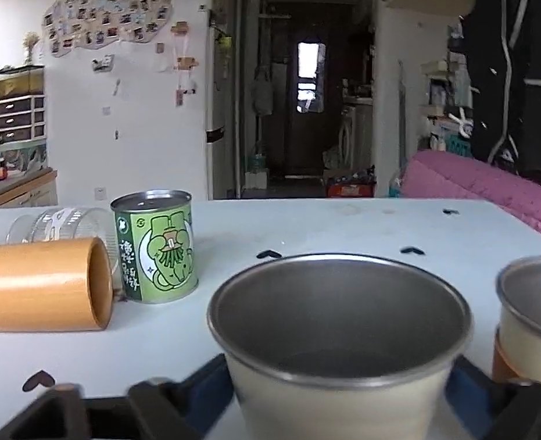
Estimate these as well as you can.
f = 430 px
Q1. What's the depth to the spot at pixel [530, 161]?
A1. approximately 74.6 cm

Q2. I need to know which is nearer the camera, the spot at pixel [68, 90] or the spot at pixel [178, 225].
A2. the spot at pixel [178, 225]

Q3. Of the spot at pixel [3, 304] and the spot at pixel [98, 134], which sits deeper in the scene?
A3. the spot at pixel [98, 134]

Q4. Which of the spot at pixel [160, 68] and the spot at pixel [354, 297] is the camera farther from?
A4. the spot at pixel [160, 68]

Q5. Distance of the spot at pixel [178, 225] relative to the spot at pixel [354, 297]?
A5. approximately 24.0 cm

